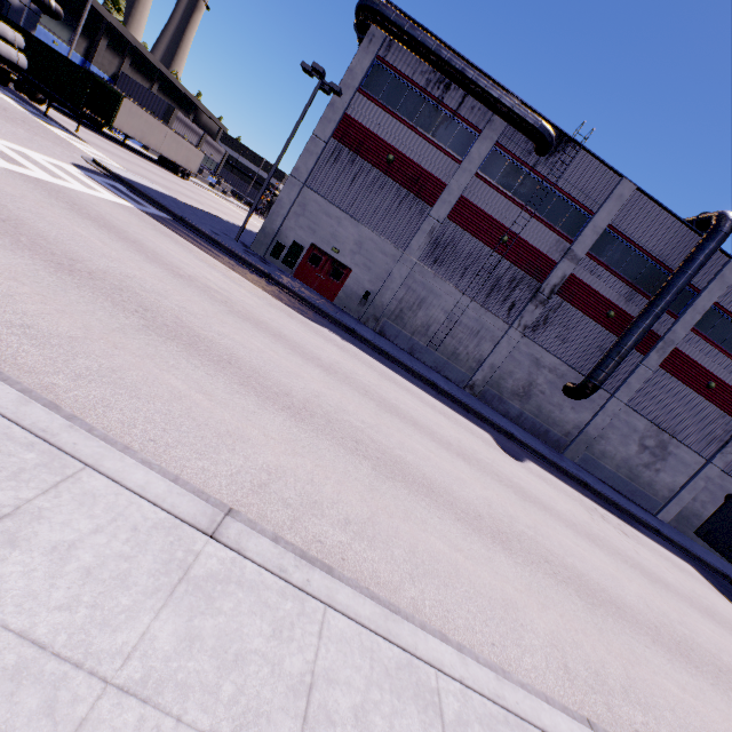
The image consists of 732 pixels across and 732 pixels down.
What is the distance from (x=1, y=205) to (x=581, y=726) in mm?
12762

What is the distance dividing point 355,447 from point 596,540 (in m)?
9.82

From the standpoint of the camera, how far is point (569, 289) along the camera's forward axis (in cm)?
2211

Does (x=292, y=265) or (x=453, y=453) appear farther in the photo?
(x=292, y=265)

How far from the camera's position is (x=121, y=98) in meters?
22.2

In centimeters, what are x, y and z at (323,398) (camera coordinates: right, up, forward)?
(-102, -77, 870)

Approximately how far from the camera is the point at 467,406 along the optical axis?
62.9ft

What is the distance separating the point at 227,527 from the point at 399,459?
5185mm

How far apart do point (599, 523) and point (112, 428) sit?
1673cm

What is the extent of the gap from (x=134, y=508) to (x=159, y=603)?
2.86 feet

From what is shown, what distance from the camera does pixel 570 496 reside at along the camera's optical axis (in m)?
15.4

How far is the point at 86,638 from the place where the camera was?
7.30 ft

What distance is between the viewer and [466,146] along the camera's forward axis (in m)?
20.8

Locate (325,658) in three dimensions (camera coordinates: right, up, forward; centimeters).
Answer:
(-33, -239, 299)

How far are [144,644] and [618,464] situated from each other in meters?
29.0

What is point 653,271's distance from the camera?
71.4ft

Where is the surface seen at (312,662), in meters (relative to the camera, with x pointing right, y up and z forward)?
(-0.42, -2.35, 2.90)

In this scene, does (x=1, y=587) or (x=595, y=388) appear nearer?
(x=1, y=587)

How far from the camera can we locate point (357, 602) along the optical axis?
3.64 m

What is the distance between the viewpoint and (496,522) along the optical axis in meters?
8.35

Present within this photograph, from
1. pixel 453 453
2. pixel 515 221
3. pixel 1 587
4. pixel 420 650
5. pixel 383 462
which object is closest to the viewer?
pixel 1 587

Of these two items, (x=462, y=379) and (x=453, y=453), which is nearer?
(x=453, y=453)

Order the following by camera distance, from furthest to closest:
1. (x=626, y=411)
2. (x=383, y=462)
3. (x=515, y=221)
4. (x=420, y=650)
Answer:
(x=626, y=411)
(x=515, y=221)
(x=383, y=462)
(x=420, y=650)
